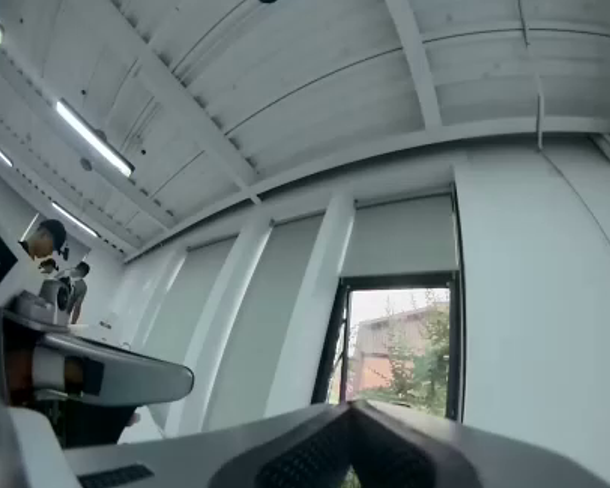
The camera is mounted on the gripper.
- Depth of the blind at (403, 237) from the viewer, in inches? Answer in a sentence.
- The camera is separated from the blind at (403, 237) by 53.1 inches.
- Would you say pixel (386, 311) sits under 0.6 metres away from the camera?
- No
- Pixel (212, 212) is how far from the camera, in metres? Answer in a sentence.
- The distance between the lens and pixel (212, 212) is 2.866 metres.
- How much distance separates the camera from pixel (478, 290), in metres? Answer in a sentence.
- Measured from the camera, pixel (478, 290) is 0.690 metres away.
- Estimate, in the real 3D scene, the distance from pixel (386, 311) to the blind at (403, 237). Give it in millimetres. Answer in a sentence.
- In the real scene, pixel (386, 311) and the blind at (403, 237) are separated by 483 millimetres, point to point.
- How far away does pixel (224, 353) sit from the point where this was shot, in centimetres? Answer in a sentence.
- Pixel (224, 353) is at a depth of 163.6 centimetres.
